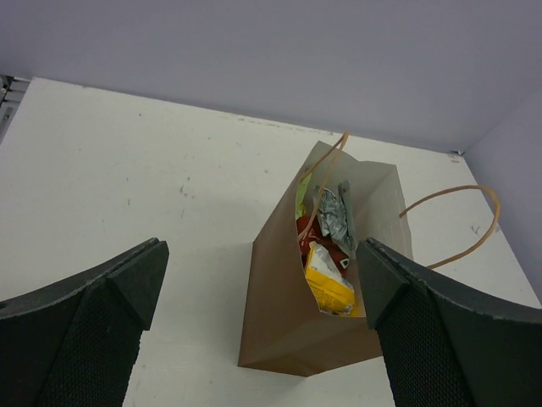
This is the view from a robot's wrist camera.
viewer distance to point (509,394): 0.062 meters
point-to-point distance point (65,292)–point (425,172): 0.919 meters
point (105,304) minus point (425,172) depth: -0.777 meters
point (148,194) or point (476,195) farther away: point (476,195)
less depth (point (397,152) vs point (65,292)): point (65,292)
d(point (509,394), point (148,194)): 0.588 meters
